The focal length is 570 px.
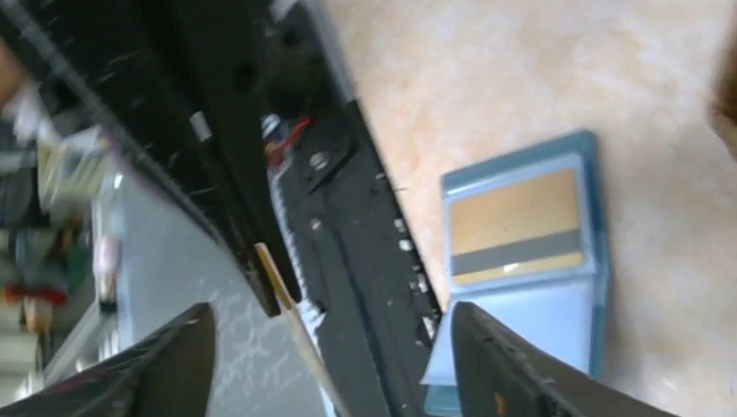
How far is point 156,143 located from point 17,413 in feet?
0.276

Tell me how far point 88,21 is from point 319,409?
373 millimetres

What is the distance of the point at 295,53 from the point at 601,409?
18.58 inches

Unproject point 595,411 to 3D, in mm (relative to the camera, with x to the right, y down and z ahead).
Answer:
(32, 28, 79)

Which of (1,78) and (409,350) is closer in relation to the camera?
(409,350)

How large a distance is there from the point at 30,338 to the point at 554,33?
3.671 m

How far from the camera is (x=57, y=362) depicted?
33.40 inches

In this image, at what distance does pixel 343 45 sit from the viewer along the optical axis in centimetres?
51.1

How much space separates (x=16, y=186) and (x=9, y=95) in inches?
65.50

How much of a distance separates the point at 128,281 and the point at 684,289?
70.2 centimetres

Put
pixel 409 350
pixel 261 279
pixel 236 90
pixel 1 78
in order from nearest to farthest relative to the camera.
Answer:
pixel 236 90 → pixel 261 279 → pixel 409 350 → pixel 1 78

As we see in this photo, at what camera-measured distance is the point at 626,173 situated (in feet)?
0.991

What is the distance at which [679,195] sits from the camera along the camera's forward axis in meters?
0.280

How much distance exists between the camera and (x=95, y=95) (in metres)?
0.133

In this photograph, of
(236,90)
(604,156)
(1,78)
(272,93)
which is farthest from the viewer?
(1,78)

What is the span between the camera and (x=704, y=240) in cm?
26.8

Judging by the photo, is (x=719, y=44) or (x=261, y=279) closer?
(x=261, y=279)

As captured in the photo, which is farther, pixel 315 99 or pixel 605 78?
pixel 315 99

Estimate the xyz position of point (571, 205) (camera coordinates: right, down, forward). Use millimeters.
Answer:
(108, -2, 308)

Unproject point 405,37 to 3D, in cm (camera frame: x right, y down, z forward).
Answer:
(2.8, -13.2, 45.1)

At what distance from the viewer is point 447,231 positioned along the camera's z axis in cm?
36.6

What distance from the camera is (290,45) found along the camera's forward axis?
559mm

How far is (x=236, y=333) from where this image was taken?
544 millimetres
